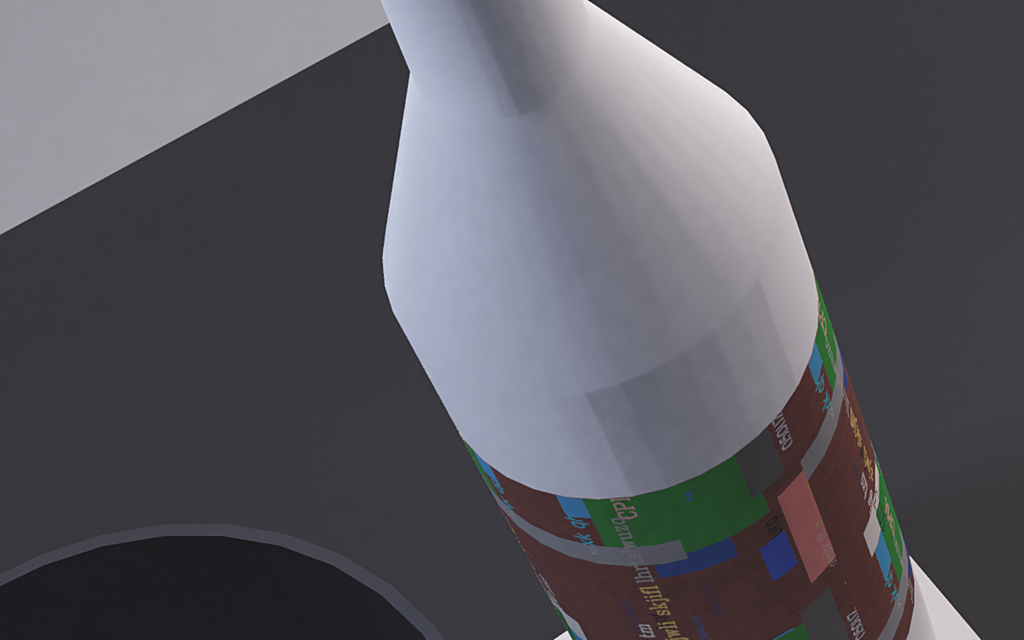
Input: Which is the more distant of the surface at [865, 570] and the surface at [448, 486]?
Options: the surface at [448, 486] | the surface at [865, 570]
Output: the surface at [448, 486]
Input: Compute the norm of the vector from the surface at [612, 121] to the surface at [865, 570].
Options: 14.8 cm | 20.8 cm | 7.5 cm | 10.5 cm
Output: 14.8 cm
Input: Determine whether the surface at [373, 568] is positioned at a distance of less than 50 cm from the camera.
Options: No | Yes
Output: No
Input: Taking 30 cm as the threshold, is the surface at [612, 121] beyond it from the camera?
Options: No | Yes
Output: Yes
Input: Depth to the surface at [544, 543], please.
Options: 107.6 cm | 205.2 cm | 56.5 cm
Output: 56.5 cm
